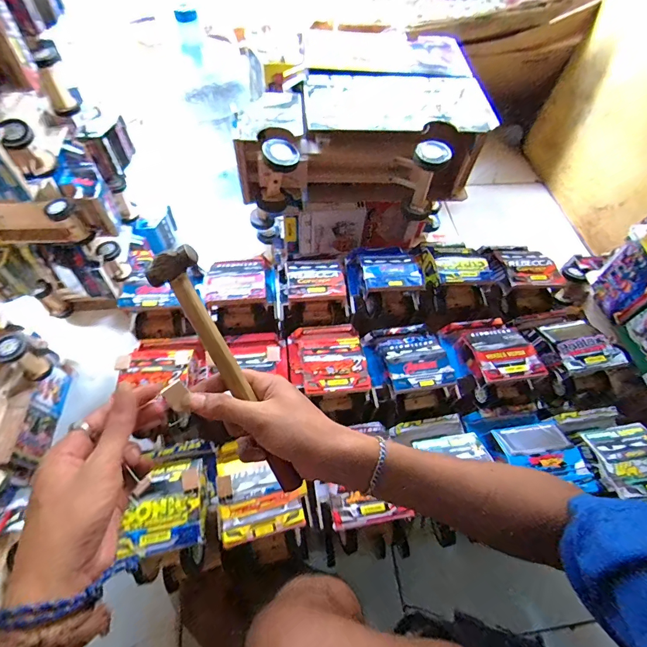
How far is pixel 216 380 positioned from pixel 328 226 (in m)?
0.527

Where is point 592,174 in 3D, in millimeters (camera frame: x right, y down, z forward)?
(759, -420, 1074)

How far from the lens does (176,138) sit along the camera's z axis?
1.339m

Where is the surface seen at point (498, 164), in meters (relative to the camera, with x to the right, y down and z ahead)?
(0.585, -0.532, 1.276)

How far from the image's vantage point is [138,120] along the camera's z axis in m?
1.428

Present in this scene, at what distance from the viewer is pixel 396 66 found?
75.6cm

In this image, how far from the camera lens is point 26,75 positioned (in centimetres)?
53.6

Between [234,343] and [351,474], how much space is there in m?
0.381

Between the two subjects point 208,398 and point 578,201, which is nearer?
point 208,398

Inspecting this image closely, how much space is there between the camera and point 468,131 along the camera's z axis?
67.1 centimetres

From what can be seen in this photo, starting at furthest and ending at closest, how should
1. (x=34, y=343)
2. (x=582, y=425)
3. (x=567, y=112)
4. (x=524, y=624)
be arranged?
(x=567, y=112) → (x=34, y=343) → (x=524, y=624) → (x=582, y=425)

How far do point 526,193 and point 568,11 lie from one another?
0.488 m

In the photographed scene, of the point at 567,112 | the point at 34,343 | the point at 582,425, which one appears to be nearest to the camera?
the point at 582,425

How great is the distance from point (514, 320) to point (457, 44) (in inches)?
24.03

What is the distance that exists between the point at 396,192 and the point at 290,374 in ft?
1.317

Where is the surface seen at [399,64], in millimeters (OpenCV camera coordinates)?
(151, -516, 758)

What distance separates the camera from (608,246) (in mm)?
1142

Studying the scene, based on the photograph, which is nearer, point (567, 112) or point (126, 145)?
point (126, 145)

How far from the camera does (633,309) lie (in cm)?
66.7

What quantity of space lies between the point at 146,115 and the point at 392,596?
5.513 ft

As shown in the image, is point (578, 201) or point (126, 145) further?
point (578, 201)

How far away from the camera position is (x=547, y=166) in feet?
4.074

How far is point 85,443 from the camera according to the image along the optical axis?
300 millimetres
